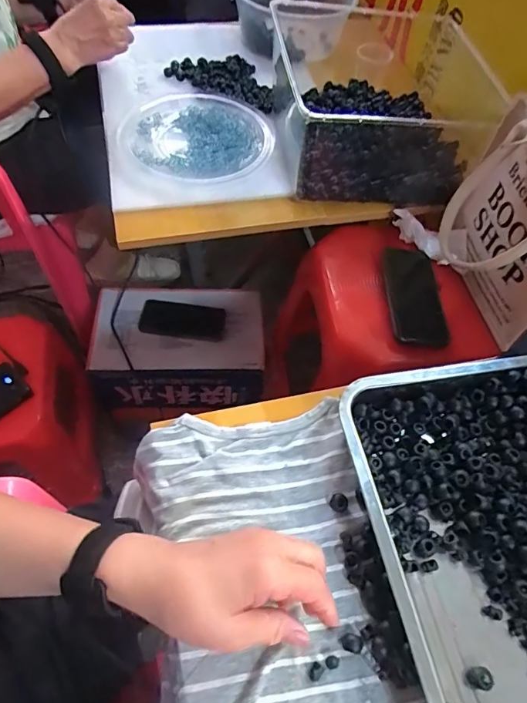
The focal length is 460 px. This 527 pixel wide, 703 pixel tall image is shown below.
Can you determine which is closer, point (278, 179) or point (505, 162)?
point (505, 162)

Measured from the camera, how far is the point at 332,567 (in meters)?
0.39

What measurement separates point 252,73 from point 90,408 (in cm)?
69.9

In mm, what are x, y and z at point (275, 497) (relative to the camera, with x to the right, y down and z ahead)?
(10, 131, 413)

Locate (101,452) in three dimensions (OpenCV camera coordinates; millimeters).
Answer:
(-328, 206, 938)

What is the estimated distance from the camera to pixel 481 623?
0.37 metres

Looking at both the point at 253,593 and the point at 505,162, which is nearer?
the point at 253,593

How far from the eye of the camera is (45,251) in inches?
34.79

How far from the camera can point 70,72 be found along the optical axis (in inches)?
27.92

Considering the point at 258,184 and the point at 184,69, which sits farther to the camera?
the point at 184,69

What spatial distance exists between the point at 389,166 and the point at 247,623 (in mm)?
612

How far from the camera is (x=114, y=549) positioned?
1.029 feet

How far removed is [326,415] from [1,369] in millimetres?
551

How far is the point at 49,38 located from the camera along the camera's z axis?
0.66 metres

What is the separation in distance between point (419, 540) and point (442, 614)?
5.6cm

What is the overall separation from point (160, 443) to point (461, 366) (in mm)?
299

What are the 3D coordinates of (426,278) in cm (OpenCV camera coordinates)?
(25.4, -11.4, 72.1)

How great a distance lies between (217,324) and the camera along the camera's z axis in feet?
3.04

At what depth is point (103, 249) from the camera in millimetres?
1080

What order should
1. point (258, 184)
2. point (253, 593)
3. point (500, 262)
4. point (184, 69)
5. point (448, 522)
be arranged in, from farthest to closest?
point (184, 69), point (258, 184), point (500, 262), point (448, 522), point (253, 593)

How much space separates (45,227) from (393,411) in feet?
2.35

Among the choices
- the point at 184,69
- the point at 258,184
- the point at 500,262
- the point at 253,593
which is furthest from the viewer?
the point at 184,69

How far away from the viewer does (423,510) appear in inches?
16.06
